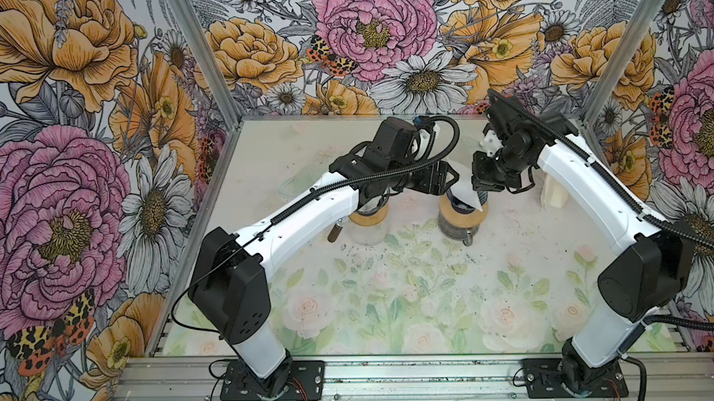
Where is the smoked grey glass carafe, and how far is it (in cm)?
(454, 232), 94.0 cm
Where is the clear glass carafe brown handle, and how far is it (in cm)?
(365, 235), 96.0 cm
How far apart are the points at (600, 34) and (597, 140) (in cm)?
36.3
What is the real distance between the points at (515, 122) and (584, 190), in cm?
17.7
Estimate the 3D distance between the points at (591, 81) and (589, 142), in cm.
19.4
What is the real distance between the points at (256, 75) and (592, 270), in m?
1.079
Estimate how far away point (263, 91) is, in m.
1.198
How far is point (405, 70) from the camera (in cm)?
113.8
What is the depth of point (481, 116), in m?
1.296
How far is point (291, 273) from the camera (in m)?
0.905
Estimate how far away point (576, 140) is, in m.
0.561
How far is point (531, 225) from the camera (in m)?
0.986
